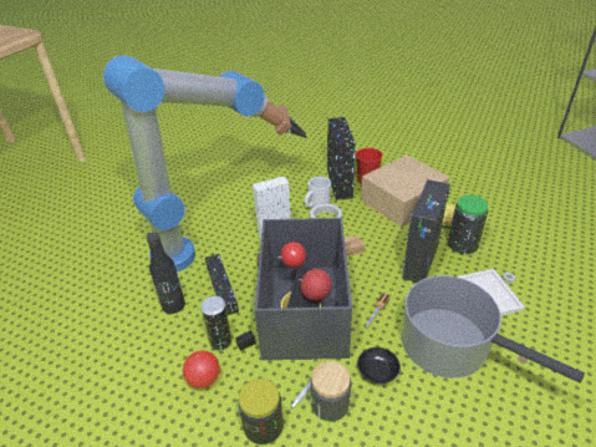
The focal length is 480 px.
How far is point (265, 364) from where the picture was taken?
1.075 m

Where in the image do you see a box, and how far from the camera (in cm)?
(222, 283), 121.9 cm

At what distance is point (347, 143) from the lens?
142.1cm

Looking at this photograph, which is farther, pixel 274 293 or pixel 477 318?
pixel 274 293

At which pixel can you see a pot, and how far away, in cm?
[459, 323], 113.9 cm

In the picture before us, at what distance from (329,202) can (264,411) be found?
30.84 inches

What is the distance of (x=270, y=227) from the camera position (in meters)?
1.218

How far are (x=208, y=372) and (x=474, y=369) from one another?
567mm

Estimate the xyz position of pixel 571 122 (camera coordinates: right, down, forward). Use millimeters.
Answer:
(1080, -397, 1892)

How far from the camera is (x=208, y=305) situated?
3.410 ft

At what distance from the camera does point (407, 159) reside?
154.4cm

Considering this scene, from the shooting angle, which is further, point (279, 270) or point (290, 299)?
point (279, 270)

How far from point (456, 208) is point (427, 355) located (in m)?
0.441

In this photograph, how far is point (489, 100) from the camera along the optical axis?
207.2cm

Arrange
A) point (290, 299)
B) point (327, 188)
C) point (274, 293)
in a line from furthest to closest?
point (327, 188) > point (274, 293) > point (290, 299)

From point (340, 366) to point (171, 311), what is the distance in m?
0.474

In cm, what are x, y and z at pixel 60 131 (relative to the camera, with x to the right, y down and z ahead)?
(-98.1, -38.0, 199.0)

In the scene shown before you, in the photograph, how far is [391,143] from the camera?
71.44 inches

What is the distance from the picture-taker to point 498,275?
124.5 centimetres
